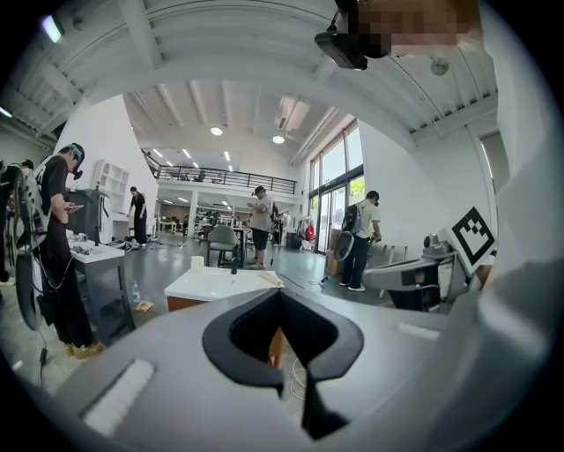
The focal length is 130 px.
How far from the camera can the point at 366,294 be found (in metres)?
1.664

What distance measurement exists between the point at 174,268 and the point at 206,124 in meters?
7.789

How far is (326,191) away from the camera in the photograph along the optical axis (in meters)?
4.838

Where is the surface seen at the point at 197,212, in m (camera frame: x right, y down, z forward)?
(-4.192, -0.556, 6.407)

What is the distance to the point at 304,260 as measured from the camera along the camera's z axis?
3.702 m

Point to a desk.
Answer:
[98, 257]

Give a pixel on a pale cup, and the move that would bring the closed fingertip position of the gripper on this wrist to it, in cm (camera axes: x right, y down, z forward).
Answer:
[198,262], offset (-52.3, 20.7, 67.0)

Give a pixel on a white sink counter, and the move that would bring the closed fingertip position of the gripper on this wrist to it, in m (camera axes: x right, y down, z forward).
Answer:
[221, 285], offset (-0.318, 0.296, 0.558)

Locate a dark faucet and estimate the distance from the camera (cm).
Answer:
(233,262), 86.2 cm

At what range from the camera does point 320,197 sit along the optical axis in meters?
5.269

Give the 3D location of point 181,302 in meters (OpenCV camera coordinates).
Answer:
(-0.447, 0.373, 0.490)

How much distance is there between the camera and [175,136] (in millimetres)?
5716

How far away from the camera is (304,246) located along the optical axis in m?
5.221

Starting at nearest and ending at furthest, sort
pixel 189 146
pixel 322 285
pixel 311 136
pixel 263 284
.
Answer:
1. pixel 263 284
2. pixel 322 285
3. pixel 311 136
4. pixel 189 146

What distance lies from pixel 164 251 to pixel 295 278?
10.188 feet

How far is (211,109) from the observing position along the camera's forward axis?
488.1cm

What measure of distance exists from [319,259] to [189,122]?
9.253 m

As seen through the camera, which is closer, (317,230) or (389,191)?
(389,191)

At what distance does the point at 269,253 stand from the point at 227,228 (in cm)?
247.4

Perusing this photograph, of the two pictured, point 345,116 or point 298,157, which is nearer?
point 345,116

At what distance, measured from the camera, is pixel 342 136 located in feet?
13.308
